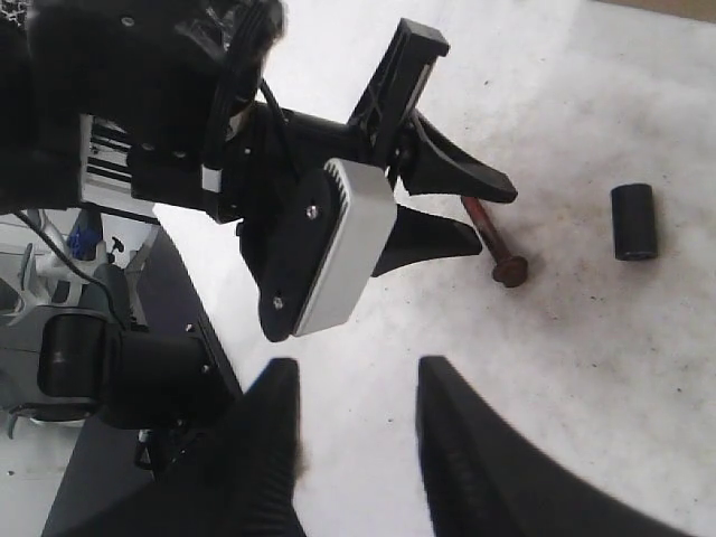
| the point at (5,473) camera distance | 1.94 m |
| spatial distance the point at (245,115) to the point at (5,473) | 2.27 m |
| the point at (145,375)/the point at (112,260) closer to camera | The point at (145,375) |
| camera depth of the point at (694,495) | 0.23 m |
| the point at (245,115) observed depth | 0.22 m |
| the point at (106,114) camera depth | 0.22 m |
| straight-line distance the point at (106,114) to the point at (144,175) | 0.03 m |
